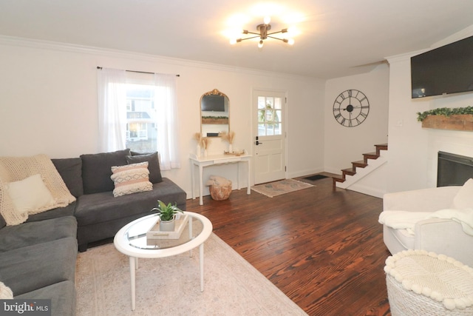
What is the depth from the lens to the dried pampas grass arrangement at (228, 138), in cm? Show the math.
Edge pixels: (220, 136), (234, 136)
True size parallel to the image plane: about 27.5 cm
Apparent size = 234 - 220 = 14 px
Focal length: about 240 px
Distance = focal length * true size / apparent size = 240 * 27.5 / 14 = 471.4 cm
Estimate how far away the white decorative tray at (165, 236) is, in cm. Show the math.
Edge pixels: (146, 235), (188, 221)
True size parallel to the image plane: about 34.2 cm
Apparent size = sqrt((188 - 146)^2 + (235 - 221)^2) = 44 px
Distance = focal length * true size / apparent size = 240 * 34.2 / 44 = 186.5 cm
